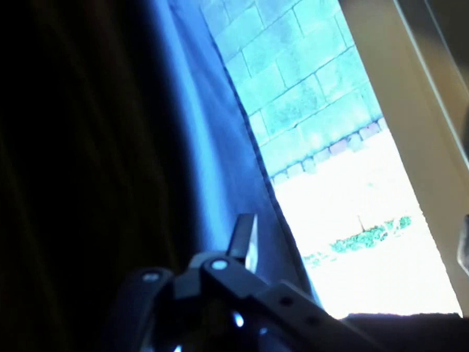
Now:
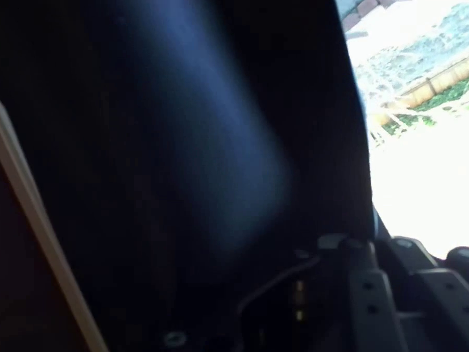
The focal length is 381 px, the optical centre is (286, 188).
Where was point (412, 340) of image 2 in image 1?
on the gripper
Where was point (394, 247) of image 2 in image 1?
on the gripper
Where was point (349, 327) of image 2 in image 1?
on the gripper
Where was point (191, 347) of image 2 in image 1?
on the gripper
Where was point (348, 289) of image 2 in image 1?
on the gripper
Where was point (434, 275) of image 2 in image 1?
on the gripper
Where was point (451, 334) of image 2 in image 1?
on the gripper
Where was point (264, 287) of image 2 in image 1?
on the gripper
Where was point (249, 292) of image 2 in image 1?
on the gripper
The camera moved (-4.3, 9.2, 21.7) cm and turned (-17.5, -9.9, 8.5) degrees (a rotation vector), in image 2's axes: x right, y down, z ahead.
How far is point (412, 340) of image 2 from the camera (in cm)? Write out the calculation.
Match in image 1: it moves with the camera, so can't triangulate
Depth ≈ 8.7 cm
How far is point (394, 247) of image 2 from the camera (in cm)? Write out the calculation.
Match in image 1: it moves with the camera, so can't triangulate
Depth ≈ 12.7 cm
